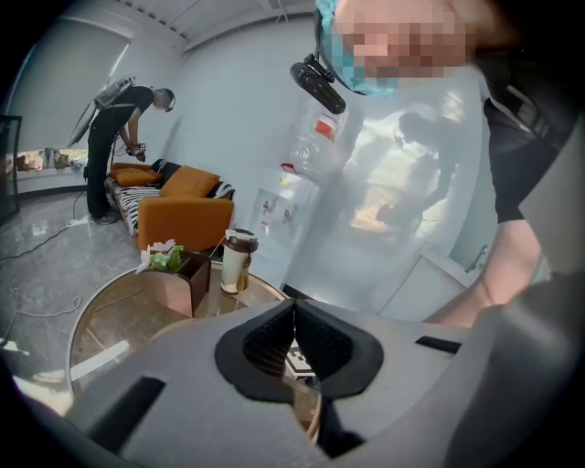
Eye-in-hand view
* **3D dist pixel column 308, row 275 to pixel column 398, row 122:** 1.215 m
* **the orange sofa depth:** 0.680 m
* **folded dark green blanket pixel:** not in this picture
